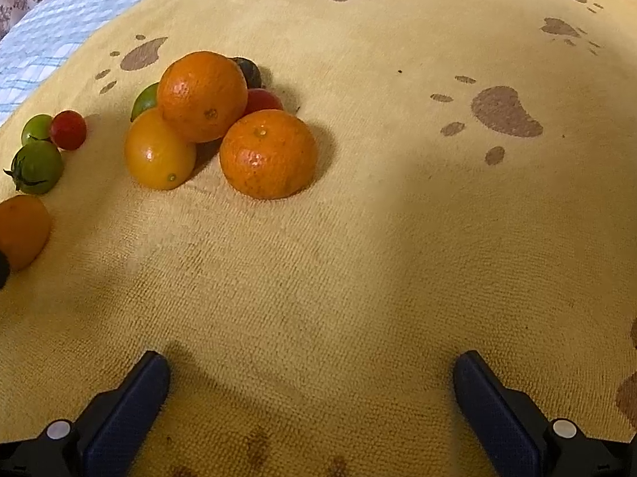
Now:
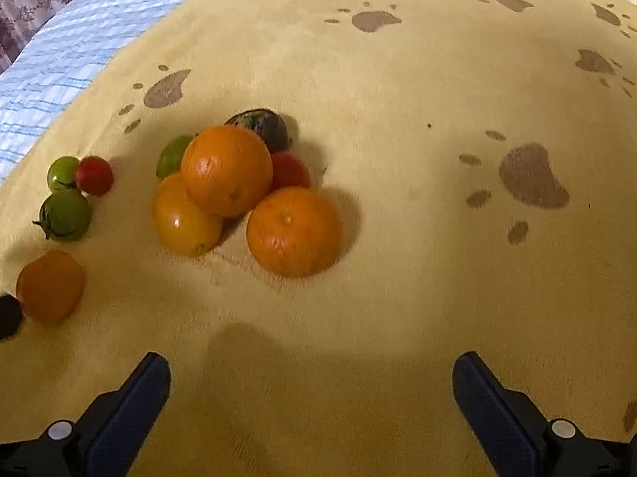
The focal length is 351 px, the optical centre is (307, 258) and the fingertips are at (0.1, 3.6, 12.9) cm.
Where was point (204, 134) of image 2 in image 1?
[182, 58]
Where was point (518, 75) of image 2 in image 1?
[485, 36]
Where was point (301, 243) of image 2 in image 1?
[276, 155]
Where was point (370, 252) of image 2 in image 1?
[346, 176]
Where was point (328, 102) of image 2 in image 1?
[301, 55]
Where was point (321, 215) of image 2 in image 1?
[296, 130]
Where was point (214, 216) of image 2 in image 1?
[188, 144]
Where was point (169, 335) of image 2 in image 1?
[136, 267]
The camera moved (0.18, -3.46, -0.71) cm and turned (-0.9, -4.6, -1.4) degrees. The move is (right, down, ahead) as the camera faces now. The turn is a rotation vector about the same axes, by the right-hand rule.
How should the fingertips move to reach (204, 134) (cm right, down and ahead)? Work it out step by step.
Match in image 1: (182, 58)
Lens distortion: too large to triangulate
Estimated depth ≈ 12.9 cm
Right of the camera ≈ -4.1 cm
Down from the camera ≈ -5.0 cm
Offset = (right, down, depth) − fingertips = (-4.1, -5.0, 12.9) − (0.1, 3.6, 12.9) = (-4.2, -8.6, 0.0) cm
Between the fingers? no
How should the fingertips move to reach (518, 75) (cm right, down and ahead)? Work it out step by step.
Match in image 1: (485, 36)
Lens distortion: too large to triangulate
Estimated depth ≈ 18.4 cm
Right of the camera ≈ 14.4 cm
Down from the camera ≈ -12.6 cm
Offset = (right, down, depth) − fingertips = (14.4, -12.6, 18.4) − (0.1, 3.6, 12.9) = (14.3, -16.2, 5.5) cm
Between the fingers? no
